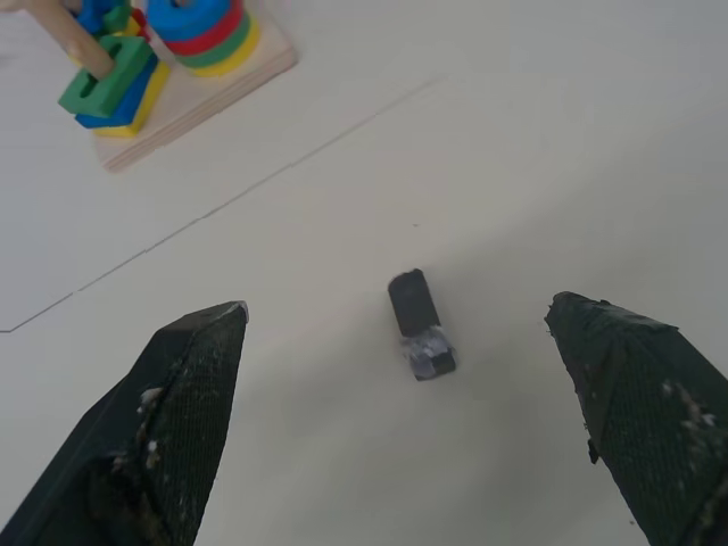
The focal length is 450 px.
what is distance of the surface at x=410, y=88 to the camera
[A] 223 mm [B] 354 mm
[A]
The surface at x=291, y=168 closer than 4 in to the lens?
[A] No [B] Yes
[A]
